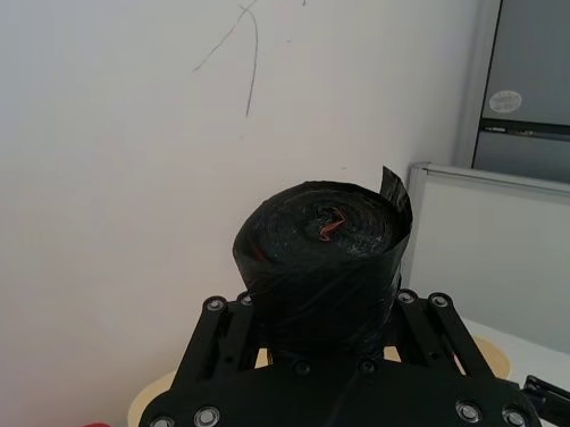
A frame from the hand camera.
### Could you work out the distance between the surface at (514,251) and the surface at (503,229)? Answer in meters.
0.043 m.

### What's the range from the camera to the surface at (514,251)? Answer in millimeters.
780 mm.

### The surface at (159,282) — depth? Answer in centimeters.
44.8 cm.

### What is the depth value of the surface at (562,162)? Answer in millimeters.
920 mm.

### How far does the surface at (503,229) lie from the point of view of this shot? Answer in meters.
0.786 m.

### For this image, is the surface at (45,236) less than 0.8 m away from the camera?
Yes.

